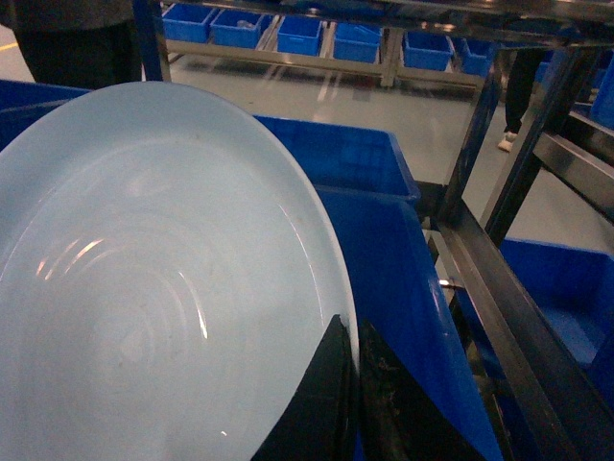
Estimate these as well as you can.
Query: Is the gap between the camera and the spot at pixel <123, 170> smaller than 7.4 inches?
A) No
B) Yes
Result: B) Yes
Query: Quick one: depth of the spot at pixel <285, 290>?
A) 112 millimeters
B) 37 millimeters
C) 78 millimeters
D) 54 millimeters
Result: A) 112 millimeters
